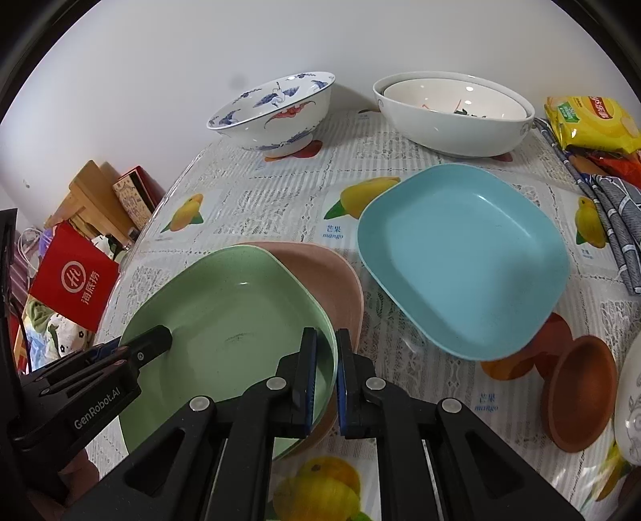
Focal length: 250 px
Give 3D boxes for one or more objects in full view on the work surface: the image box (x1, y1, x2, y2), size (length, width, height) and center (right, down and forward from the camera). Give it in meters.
1. blue plate: [357, 164, 569, 360], [0.147, 0.145, 0.026], [0.109, -0.011, 0.150] m

